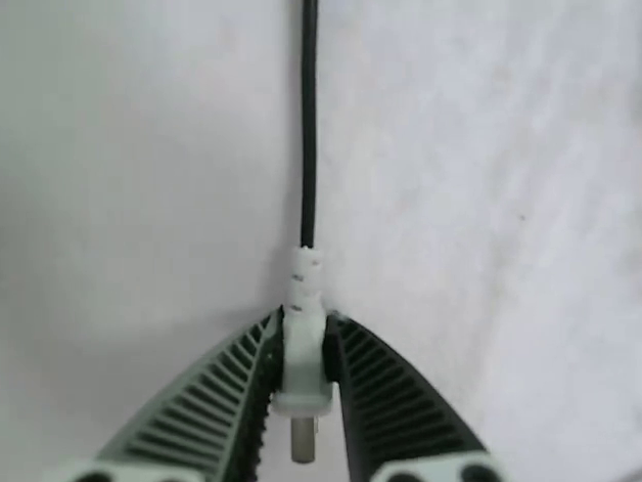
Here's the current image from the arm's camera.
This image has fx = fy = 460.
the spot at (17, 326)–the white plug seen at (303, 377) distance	0.093 m
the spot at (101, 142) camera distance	0.121 m
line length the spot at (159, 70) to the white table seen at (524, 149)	0.094 m
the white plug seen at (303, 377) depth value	0.117 m
